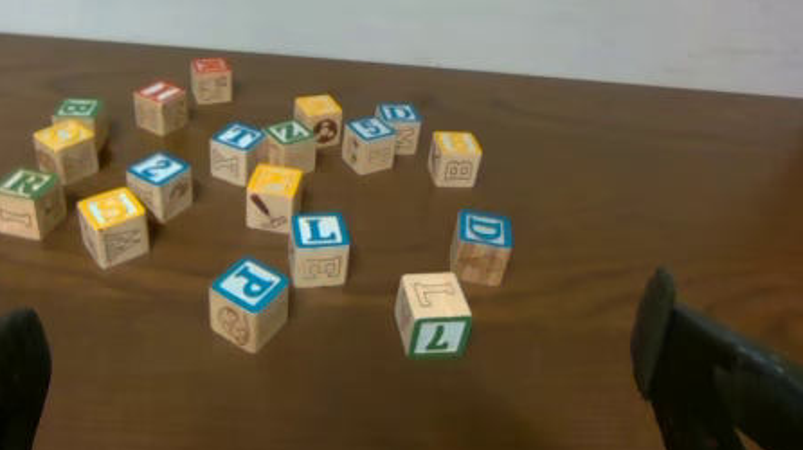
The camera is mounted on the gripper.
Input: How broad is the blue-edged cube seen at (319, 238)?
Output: 3.3 cm or so.
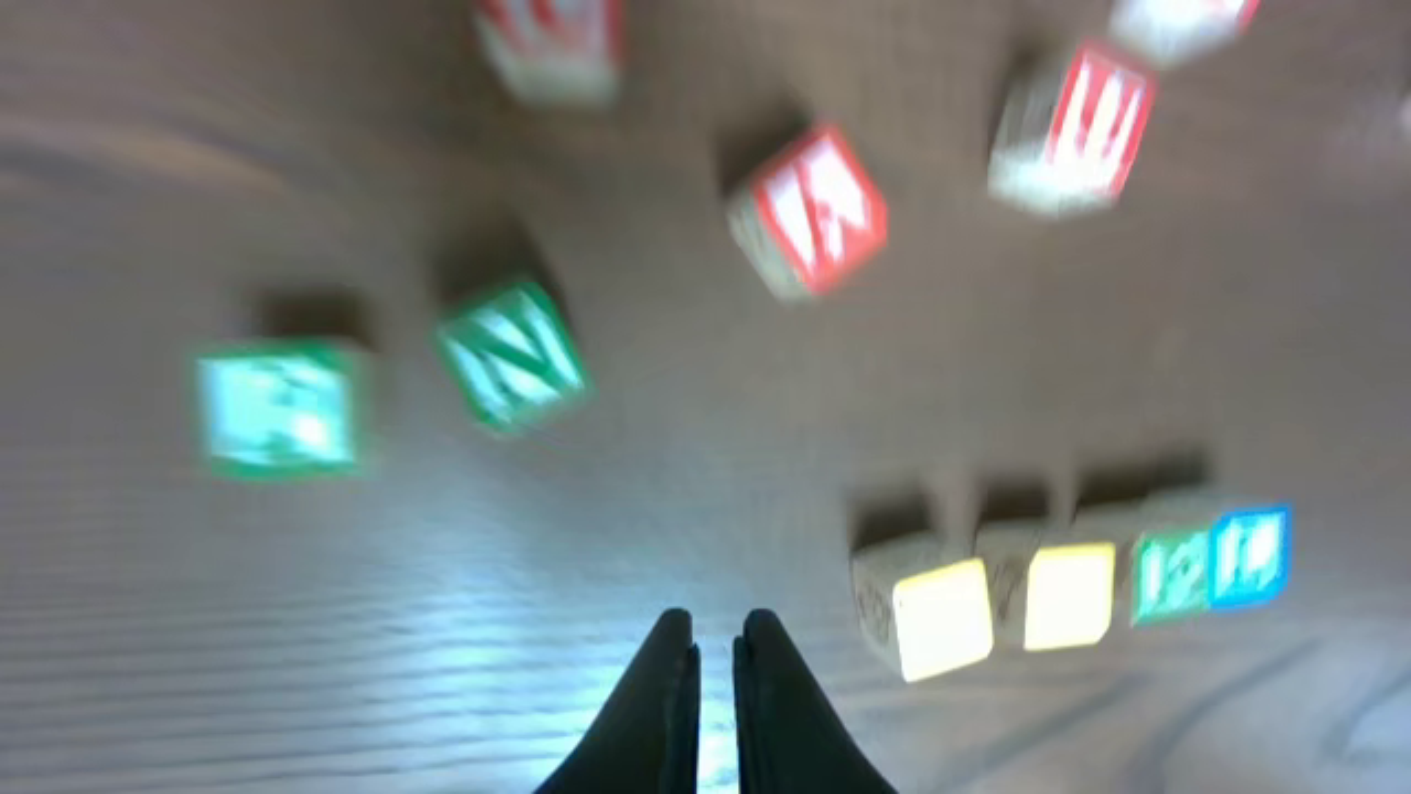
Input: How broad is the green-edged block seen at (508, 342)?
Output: 2.9 cm or so.
